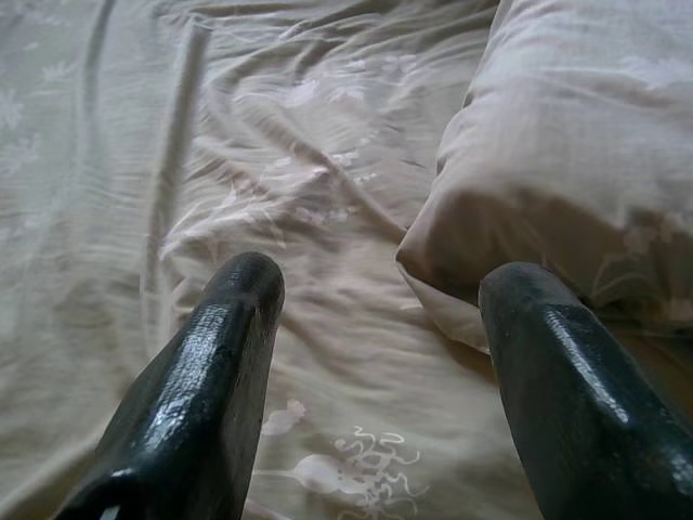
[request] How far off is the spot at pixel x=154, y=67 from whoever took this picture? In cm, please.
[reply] 59 centimeters
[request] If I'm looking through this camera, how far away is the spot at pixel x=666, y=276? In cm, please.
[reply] 24 centimeters
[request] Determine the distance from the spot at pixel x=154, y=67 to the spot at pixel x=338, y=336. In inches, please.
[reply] 19 inches
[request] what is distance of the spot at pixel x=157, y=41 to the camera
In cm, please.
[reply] 63 centimeters
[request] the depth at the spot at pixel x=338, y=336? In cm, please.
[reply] 32 centimeters
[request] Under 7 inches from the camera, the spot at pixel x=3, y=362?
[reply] Nope
